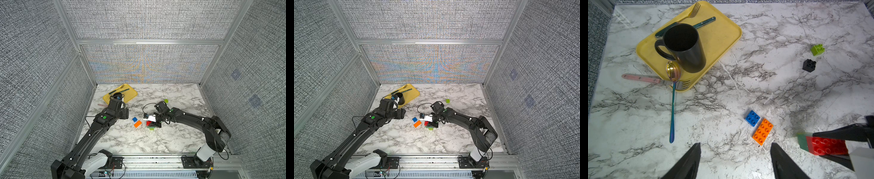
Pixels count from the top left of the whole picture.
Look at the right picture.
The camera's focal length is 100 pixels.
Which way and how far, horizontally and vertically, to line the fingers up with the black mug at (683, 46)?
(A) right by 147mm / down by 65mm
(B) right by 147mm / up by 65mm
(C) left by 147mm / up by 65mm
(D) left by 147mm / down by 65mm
C
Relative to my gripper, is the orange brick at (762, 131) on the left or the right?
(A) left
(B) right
B
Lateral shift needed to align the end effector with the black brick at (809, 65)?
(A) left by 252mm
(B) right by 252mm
B
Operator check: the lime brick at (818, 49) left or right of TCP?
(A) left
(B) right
B
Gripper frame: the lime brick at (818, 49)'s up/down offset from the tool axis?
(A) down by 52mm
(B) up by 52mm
B
